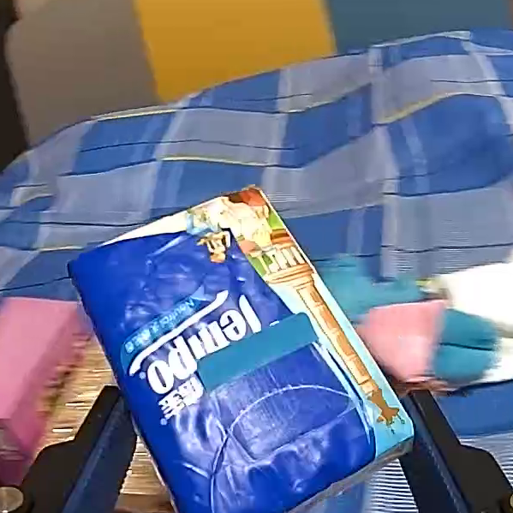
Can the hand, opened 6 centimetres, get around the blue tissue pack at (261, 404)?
Yes.
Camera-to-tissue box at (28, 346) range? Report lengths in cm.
29.3 centimetres.
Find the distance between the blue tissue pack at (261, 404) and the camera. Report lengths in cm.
10.0 centimetres.
